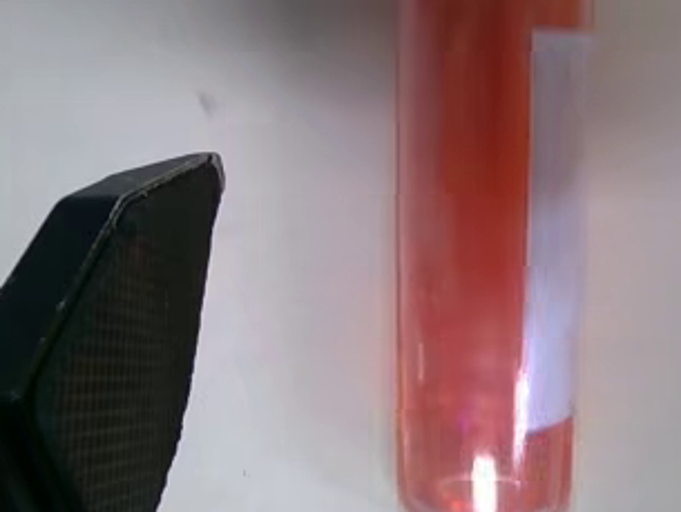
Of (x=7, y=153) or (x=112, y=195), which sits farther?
(x=7, y=153)

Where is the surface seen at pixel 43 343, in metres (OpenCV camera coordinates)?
(-0.022, 0.006, 0.068)

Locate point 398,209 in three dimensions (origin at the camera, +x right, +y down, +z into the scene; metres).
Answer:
(0.010, -0.008, 0.149)

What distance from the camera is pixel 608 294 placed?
5.66 inches

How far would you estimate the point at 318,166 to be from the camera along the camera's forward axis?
150 mm

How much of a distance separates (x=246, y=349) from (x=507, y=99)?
0.07 metres

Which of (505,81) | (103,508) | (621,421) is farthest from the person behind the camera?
(621,421)

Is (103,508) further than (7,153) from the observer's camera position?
No

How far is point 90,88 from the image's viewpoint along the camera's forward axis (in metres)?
0.15

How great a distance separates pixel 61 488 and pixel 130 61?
98mm

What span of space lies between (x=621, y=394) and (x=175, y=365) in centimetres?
8.6

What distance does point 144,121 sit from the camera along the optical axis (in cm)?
15.4

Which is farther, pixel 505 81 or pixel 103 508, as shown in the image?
pixel 505 81

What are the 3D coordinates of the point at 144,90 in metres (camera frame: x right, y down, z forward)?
(-0.033, -0.029, 0.152)

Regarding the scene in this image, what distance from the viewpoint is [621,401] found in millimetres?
147

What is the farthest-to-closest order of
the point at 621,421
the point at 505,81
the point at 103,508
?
the point at 621,421, the point at 505,81, the point at 103,508

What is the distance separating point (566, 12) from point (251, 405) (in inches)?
3.47

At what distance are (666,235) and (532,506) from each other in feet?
0.16

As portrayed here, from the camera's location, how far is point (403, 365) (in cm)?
14.0

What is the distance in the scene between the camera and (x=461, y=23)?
4.68 inches

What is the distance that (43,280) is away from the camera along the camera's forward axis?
0.07m

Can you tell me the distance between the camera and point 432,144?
12.6cm

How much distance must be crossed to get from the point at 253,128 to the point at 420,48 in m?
0.04
